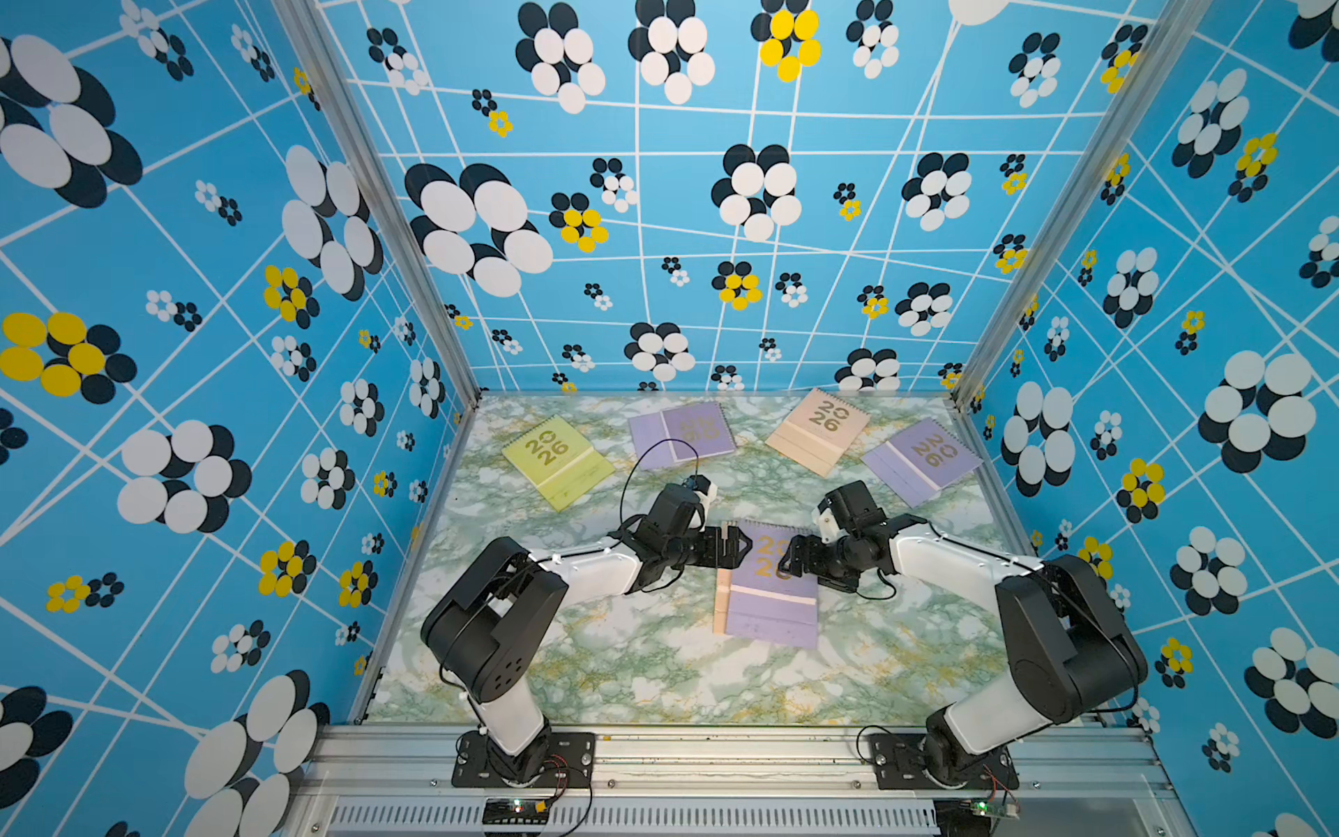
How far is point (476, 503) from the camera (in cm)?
104.4
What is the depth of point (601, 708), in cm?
80.3
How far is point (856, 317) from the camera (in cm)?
110.8
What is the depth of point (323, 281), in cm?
77.5
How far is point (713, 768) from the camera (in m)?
0.758
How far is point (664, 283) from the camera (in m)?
1.046
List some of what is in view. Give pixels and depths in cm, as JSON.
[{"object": "aluminium front rail", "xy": [628, 780], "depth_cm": 74.2}, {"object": "green desk calendar", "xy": [560, 463], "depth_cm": 109.4}]
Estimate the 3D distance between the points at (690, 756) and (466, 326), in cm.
93.9
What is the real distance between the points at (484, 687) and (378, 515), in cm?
59.8
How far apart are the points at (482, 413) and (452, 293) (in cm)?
28.1
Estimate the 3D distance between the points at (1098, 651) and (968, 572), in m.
0.121
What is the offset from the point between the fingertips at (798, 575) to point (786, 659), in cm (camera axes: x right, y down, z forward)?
-3.5, 11.9, -7.1
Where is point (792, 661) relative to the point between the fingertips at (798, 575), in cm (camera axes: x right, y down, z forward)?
-2.5, 12.2, -7.3
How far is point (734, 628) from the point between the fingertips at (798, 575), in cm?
15.0
